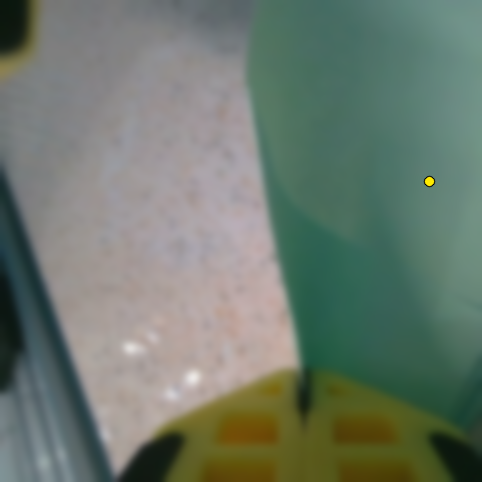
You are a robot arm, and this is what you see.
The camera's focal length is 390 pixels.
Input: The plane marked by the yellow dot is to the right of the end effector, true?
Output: yes
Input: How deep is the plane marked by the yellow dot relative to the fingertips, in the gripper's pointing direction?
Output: 25 millimeters
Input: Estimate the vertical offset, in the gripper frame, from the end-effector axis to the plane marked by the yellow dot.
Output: up 44 millimeters
